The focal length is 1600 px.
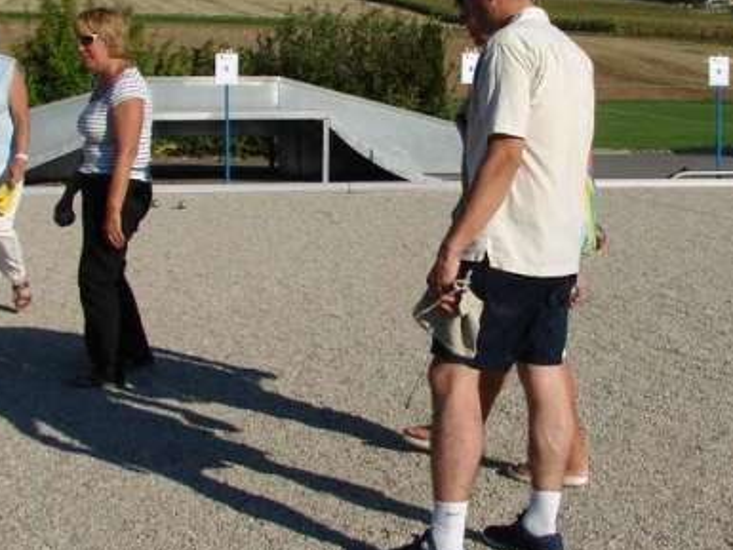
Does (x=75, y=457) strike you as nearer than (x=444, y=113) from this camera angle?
Yes

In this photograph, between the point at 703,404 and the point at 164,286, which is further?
the point at 164,286

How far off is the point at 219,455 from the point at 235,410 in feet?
2.53

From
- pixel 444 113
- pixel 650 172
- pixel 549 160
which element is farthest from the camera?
pixel 444 113

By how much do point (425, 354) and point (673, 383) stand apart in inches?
54.4

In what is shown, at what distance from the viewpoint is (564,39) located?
4.89m

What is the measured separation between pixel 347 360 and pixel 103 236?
159 cm

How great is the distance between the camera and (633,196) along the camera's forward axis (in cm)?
1765

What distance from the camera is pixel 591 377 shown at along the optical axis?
7.87 metres

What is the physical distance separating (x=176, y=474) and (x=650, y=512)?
1.80m

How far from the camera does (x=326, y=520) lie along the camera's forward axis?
18.4 feet

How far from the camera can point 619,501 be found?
19.0ft

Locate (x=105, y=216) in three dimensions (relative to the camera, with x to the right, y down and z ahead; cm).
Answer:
(-117, -27, 726)

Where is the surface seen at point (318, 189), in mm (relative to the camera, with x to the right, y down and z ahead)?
(-538, -970, 18151)

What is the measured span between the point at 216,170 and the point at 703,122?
18641 millimetres

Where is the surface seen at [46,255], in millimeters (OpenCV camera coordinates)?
(-2448, -151, 12411)

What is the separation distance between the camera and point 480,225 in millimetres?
4633

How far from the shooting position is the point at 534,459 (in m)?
5.03

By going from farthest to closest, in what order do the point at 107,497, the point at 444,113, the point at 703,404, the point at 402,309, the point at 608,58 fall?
1. the point at 608,58
2. the point at 444,113
3. the point at 402,309
4. the point at 703,404
5. the point at 107,497

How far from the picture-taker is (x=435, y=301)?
472 centimetres

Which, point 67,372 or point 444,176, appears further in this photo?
point 444,176

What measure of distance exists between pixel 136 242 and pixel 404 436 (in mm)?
6728

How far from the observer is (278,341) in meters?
8.80
